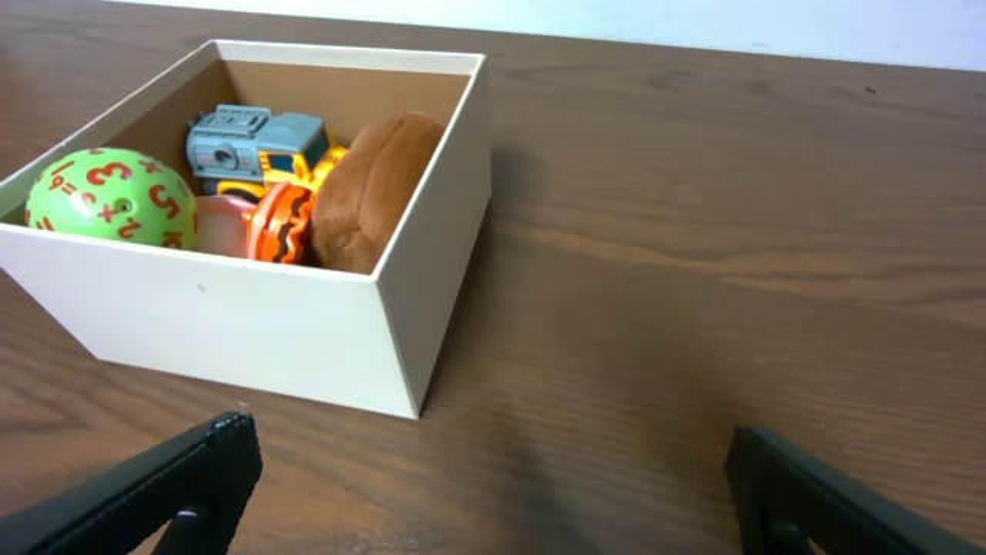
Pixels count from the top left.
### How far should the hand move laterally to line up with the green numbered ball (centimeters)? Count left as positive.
16.6

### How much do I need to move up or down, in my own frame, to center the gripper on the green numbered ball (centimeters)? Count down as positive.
-1.4

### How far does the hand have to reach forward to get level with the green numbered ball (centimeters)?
13.8

